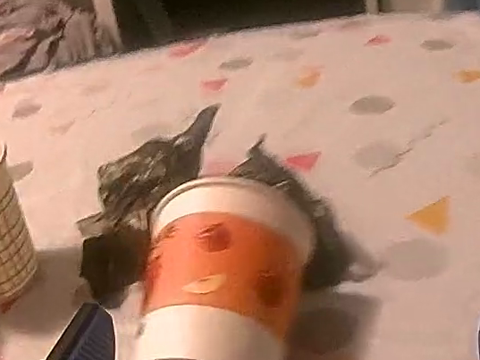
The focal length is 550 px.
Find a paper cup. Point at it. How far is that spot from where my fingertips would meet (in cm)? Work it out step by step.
Where the fingertips would meet: at (299, 324), depth ~ 12.9 cm
Paper cup: at (231, 250), depth ~ 20.3 cm
Ahead = object depth - fingertip depth = 20.3 - 12.9 = 7.4 cm
Right of the fingertips ~ -2.5 cm
Down from the fingertips ~ -0.8 cm
Distance = sqrt(ahead**2 + right**2 + down**2) = sqrt(7.4**2 + (-2.5)**2 + (-0.8)**2) = 7.9 cm
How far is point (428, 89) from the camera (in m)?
0.440
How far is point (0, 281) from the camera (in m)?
0.270
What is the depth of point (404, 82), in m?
0.457
